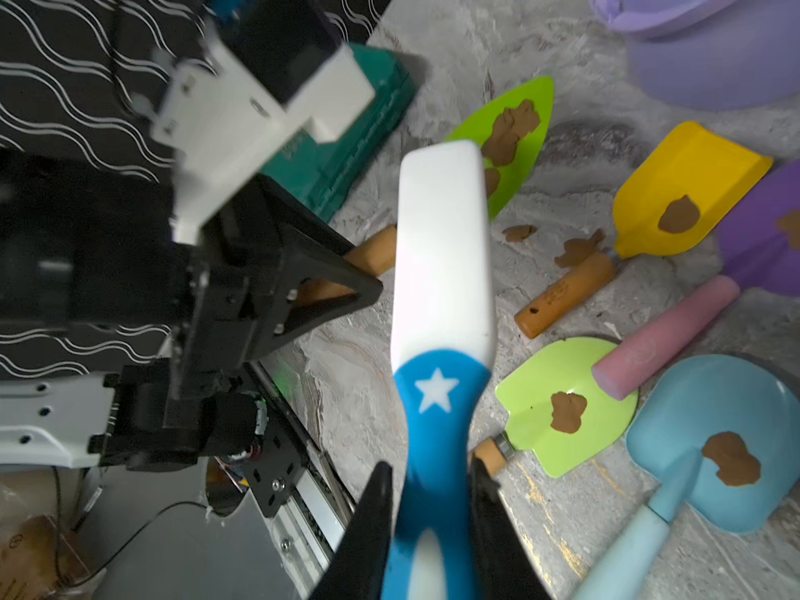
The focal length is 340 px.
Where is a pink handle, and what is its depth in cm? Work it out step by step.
Location: (657, 341)
Edges: (601, 387), (732, 279)
Apparent size = √((732 - 601)² + (387 - 279)²) = 170 px
Physical size ≈ 10.5 cm
Depth = focal length × physical size / apparent size = 340 × 10.5 / 170 = 21.0 cm
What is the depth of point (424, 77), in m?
0.460
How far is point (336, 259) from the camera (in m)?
0.178
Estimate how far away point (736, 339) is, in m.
0.219
